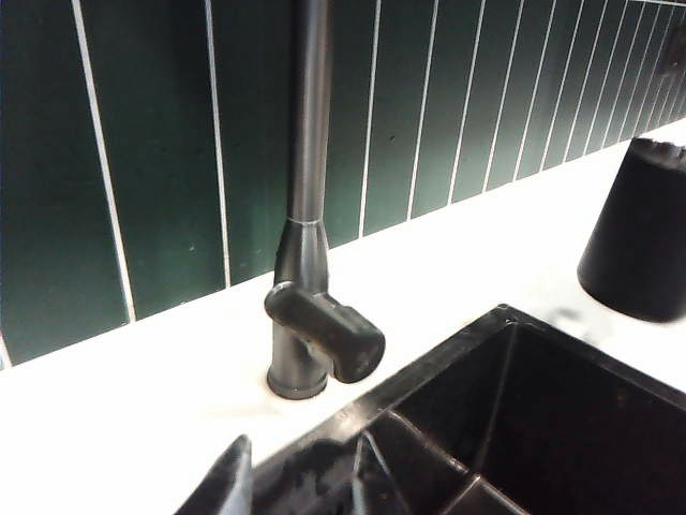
Estimate depth: the spot at 60,365. (in centimetres) 31.9 cm
The spot at 269,457 and the spot at 515,315: distance? (in centimetres) 28.3 cm
Tell me the distance from the camera to the spot at 269,457. (in centimetres) 32.3 cm
Along the viewing direction, how far away is the spot at 105,304? (in centimetres) 33.3 cm
How far away from the viewer does the spot at 143,68 sit? (in centimetres) 29.2 cm
Between the spot at 567,113 and the spot at 657,323, what's closest to the camera? the spot at 657,323
Q: distance between the spot at 657,323 and the spot at 105,304? (in centimetres) 50.9 cm
How far off is the spot at 60,365 from the spot at 143,68? (in centimetres) 19.7 cm
